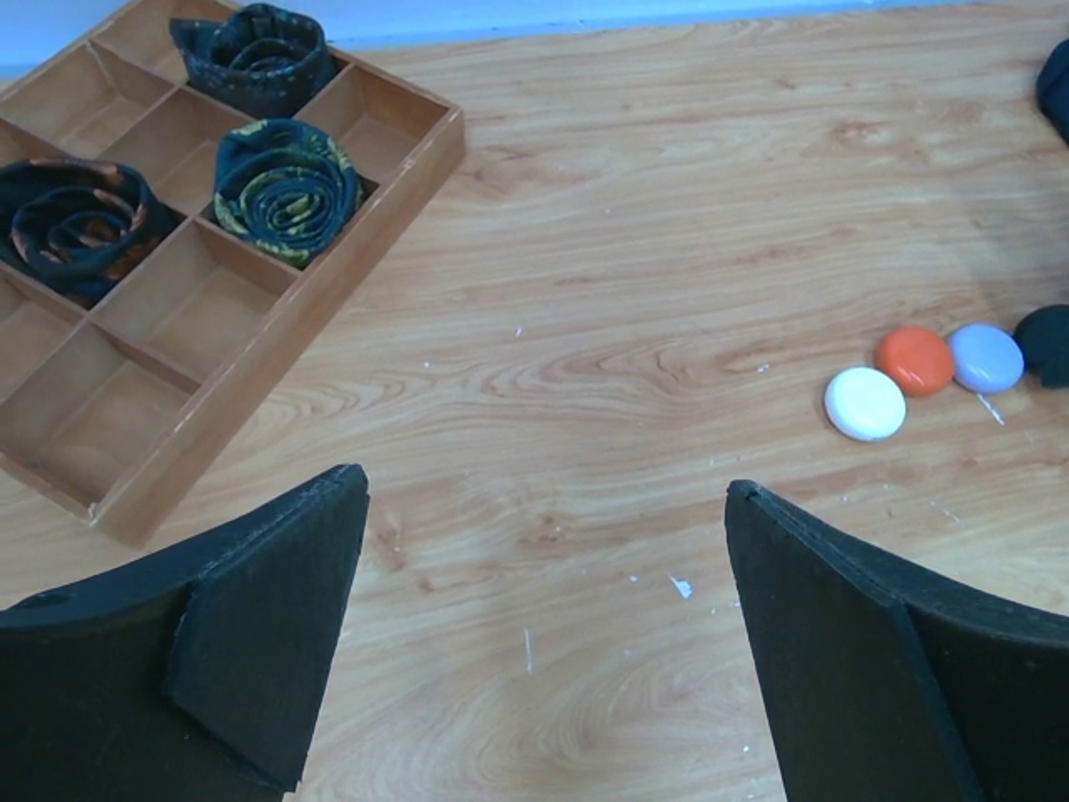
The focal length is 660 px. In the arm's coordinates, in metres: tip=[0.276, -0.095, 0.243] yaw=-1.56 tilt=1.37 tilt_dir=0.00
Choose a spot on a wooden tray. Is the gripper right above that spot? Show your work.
Wooden tray: pixel (127, 391)
Spot straight below the gripper: (517, 642)
Error right in the picture ≈ -0.243 m
Error up in the picture ≈ 0.133 m
Picture right, in the arm's axes = (cos(yaw), sin(yaw)) = (cos(-1.56), sin(-1.56)) = (0.011, -1.000)
Picture up, in the arm's axes = (-sin(yaw), cos(yaw)) = (1.000, 0.011)
Move = error right × picture right + error up × picture up = -0.243 × (0.011, -1.000) + 0.133 × (1.000, 0.011) = (0.130, 0.244) m
Target = tip + move = (0.276, -0.095) + (0.130, 0.244) = (0.406, 0.149) m
Distance to move = √(0.130² + 0.244²) = 0.276 m
Lined up (within 0.02 m)? 0.276 ≥ 0.02, so no
